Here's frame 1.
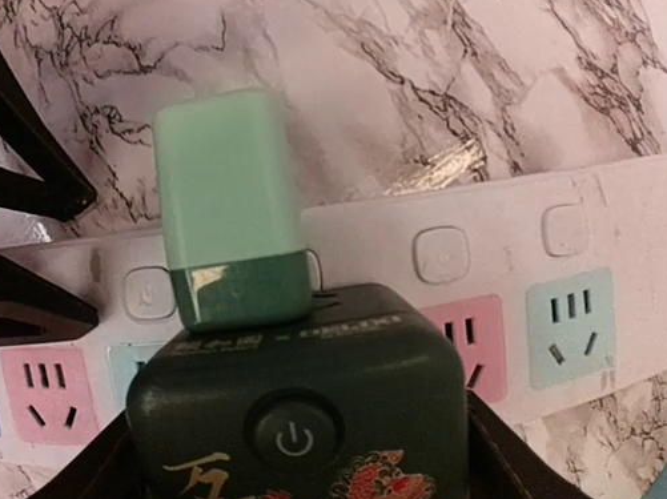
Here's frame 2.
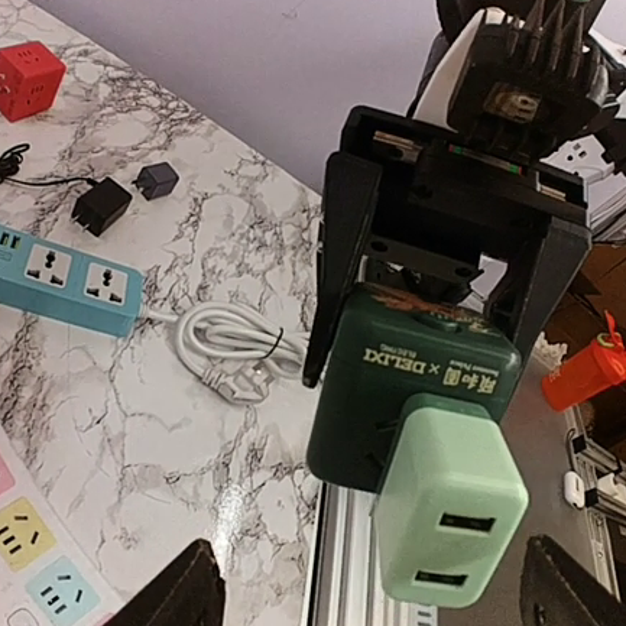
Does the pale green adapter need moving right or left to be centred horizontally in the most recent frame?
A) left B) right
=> A
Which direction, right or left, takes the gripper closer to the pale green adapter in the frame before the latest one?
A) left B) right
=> A
